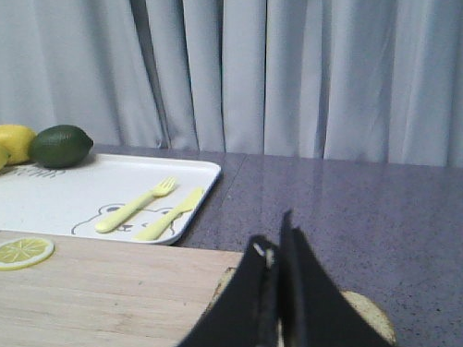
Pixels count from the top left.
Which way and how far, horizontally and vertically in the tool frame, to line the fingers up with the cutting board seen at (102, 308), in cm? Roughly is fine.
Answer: Left by 14 cm, then down by 18 cm.
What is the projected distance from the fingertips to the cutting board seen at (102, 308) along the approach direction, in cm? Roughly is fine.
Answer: 20 cm.
